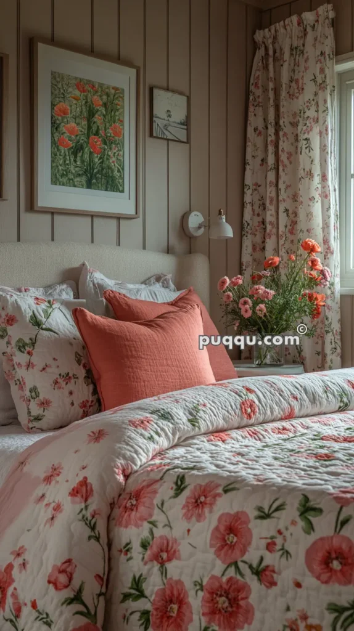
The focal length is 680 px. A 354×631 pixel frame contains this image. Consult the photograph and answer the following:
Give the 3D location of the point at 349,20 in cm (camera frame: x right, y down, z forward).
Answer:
(83, -142, 326)

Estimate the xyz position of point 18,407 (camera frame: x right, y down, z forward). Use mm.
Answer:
(-476, 277, 2037)

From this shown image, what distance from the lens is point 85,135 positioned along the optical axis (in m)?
2.91

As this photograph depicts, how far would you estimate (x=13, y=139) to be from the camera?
270 cm

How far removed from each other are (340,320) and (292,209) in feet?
2.02

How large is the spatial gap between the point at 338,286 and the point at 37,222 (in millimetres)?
1457

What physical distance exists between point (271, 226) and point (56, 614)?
2624 millimetres

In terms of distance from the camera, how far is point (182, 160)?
11.0 ft

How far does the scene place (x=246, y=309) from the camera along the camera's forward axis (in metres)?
2.94

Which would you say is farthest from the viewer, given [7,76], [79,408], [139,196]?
[139,196]

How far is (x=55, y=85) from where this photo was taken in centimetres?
281

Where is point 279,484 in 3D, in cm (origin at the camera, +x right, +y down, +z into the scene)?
(17, 28, 113)

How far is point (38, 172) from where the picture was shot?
9.05 ft

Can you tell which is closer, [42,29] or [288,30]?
[42,29]

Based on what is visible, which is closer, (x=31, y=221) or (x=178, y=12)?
(x=31, y=221)

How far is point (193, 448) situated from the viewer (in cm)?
142

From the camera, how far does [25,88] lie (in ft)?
8.96

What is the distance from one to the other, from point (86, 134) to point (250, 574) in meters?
2.25

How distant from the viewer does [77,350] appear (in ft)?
6.90

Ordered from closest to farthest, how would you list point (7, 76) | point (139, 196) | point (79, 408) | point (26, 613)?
point (26, 613) < point (79, 408) < point (7, 76) < point (139, 196)

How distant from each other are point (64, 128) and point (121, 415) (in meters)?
1.76

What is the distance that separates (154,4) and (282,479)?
2.72 meters
